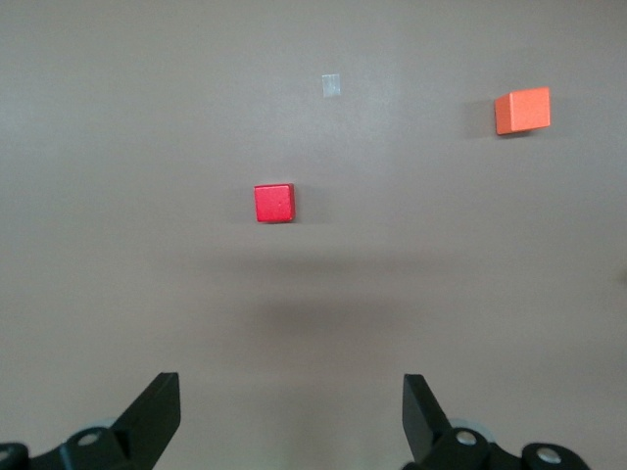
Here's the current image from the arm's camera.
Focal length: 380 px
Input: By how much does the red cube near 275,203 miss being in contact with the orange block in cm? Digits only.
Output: 29
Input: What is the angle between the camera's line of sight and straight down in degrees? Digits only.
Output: 10
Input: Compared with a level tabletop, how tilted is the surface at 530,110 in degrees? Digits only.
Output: 5
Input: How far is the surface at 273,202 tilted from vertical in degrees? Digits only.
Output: 89
